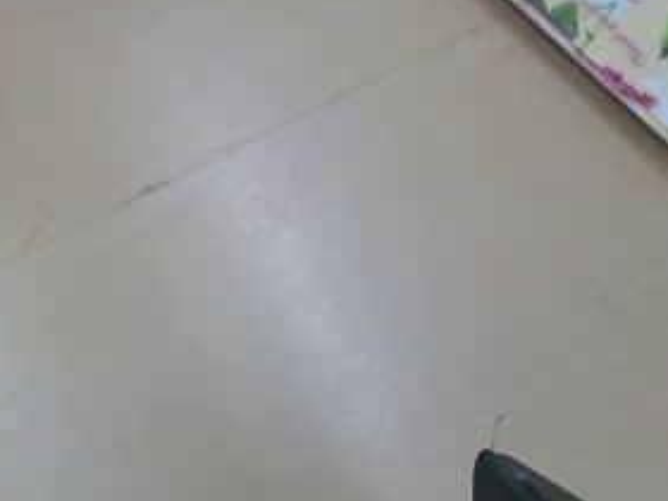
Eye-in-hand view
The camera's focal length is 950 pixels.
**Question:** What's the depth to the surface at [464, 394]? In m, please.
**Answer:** 0.330 meters.

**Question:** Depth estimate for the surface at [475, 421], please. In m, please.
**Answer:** 0.327 meters.

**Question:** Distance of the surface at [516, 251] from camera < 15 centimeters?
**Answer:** No.

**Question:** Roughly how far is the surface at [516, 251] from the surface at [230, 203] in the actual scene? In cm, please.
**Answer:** 10.7 centimeters.

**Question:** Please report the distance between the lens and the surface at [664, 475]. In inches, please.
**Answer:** 12.5 inches.

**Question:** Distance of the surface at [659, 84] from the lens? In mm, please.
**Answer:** 365 millimeters.

